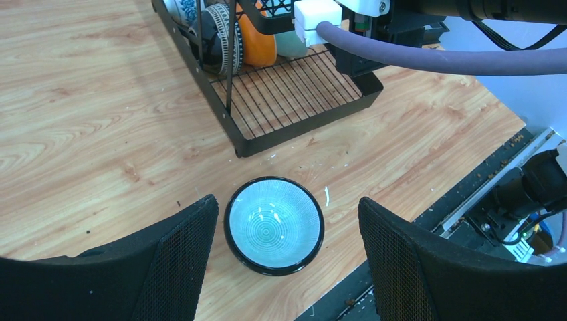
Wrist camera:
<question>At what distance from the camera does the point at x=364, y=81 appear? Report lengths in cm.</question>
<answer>54.1 cm</answer>
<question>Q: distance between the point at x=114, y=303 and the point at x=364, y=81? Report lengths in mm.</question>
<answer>544 mm</answer>
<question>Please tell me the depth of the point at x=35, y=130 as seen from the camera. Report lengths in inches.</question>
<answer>15.8 in</answer>
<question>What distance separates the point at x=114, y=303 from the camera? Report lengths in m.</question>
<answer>0.062 m</answer>
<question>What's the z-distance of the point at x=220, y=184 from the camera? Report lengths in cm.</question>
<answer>42.6 cm</answer>
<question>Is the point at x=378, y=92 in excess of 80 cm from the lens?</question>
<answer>no</answer>
